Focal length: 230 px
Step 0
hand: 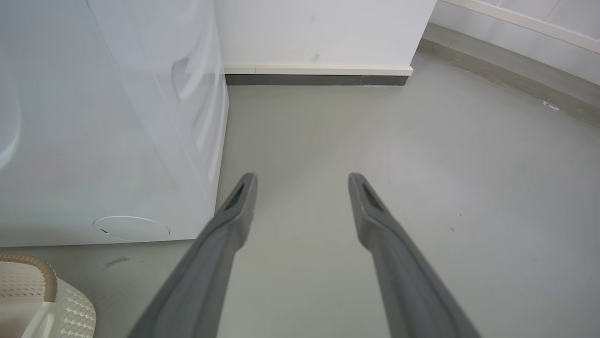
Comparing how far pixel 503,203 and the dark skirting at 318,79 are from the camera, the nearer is pixel 503,203.
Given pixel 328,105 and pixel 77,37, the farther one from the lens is pixel 328,105.
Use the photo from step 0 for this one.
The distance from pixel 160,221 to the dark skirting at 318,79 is seven hundred fifteen millimetres.
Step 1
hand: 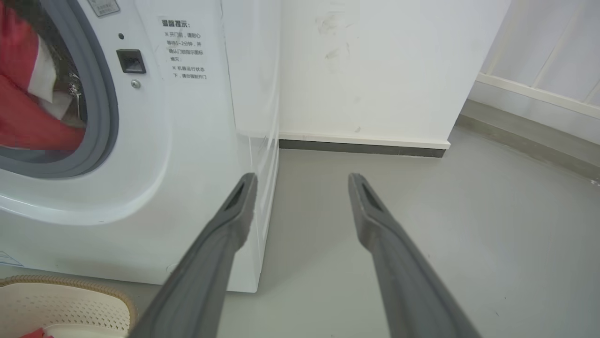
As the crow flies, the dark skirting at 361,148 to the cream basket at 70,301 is nine hundred thirty-seven millimetres.
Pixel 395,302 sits sixty-three millimetres from the camera.
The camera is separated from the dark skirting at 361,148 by nine hundred sixty millimetres.
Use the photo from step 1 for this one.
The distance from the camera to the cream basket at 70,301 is three hundred eighty-six millimetres.
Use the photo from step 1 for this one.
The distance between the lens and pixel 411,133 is nine hundred nine millimetres.
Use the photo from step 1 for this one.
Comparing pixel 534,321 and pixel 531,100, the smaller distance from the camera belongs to pixel 534,321.
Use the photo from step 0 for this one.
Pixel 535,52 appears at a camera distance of one thousand sixteen millimetres.
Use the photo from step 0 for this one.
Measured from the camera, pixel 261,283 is four hundred thirty-two millimetres away.
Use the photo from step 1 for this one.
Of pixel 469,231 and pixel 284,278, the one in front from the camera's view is pixel 284,278.
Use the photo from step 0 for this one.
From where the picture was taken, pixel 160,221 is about three hundred eighty millimetres away.
